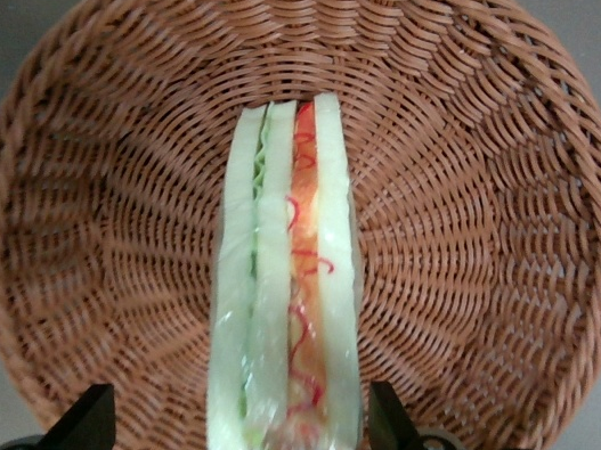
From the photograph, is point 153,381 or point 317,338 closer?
point 317,338

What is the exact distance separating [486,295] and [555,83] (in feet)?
0.38

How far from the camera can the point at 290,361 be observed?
0.15 m

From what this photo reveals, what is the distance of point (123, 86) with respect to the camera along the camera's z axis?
0.21m

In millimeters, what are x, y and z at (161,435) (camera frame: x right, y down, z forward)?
(-77, 117, 245)

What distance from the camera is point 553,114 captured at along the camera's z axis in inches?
7.42

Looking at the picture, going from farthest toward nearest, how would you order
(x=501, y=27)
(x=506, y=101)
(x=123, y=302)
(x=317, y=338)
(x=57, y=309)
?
(x=123, y=302), (x=57, y=309), (x=506, y=101), (x=501, y=27), (x=317, y=338)

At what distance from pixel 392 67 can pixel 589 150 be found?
0.318 feet

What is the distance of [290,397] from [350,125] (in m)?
0.14

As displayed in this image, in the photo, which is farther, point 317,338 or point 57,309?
point 57,309

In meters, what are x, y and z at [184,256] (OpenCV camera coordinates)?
(-0.064, 0.018, 0.244)

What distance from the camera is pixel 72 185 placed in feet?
0.72

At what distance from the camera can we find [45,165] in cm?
20.6

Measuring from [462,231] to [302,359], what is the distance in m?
0.13

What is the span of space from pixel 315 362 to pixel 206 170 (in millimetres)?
126

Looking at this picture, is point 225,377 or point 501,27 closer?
point 225,377

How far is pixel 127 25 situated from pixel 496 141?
180 millimetres

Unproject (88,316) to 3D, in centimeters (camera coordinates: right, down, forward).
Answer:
(-11.4, 4.9, 23.8)

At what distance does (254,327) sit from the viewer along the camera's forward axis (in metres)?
0.16

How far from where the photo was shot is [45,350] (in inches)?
8.64

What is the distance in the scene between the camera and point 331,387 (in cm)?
15.3

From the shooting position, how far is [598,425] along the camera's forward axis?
0.27 m

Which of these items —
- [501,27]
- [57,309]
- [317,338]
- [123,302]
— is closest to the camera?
[317,338]
